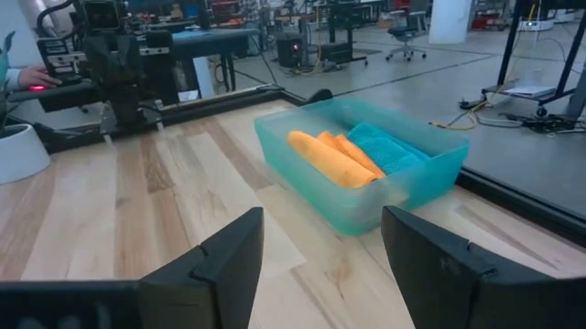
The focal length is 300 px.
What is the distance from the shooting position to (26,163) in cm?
50.9

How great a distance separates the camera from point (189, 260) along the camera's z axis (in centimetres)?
6.6

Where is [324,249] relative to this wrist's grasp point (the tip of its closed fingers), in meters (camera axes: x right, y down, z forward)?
(0.022, 0.067, 0.195)

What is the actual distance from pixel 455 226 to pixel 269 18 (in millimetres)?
4315

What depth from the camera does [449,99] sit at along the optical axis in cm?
294.7

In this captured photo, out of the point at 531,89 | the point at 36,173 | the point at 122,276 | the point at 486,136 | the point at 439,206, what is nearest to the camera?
the point at 122,276

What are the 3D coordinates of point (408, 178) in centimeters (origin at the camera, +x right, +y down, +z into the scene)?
(11.8, 1.3, 30.4)

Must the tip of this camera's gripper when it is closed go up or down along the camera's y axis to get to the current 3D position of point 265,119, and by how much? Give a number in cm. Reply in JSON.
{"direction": "up", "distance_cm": 9.3}

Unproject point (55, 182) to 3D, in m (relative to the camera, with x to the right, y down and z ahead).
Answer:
(-0.393, 0.027, 0.486)

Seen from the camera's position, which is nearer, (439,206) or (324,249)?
(324,249)

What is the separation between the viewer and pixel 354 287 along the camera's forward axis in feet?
0.852

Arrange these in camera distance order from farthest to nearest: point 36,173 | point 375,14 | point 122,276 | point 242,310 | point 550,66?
point 375,14 → point 550,66 → point 36,173 → point 122,276 → point 242,310

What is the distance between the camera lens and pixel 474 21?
187.93 inches

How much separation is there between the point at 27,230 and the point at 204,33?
1047 mm

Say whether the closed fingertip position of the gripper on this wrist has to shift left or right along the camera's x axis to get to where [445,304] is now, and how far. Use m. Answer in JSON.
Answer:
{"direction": "right", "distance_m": 0.025}

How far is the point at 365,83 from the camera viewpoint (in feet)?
11.918

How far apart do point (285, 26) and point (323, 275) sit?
4.421 metres

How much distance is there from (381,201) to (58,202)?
0.452 metres

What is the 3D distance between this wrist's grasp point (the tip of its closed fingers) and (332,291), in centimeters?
17.6

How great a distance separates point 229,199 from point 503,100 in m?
3.232

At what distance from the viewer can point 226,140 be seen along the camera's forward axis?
57.6 cm

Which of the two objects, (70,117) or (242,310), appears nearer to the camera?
(242,310)

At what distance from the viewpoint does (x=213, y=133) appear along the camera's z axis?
611 millimetres

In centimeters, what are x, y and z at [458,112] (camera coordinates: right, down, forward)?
(147.1, -47.3, 263.3)

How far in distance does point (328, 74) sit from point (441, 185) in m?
3.982

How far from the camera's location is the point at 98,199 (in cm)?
42.5

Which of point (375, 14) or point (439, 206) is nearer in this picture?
point (439, 206)
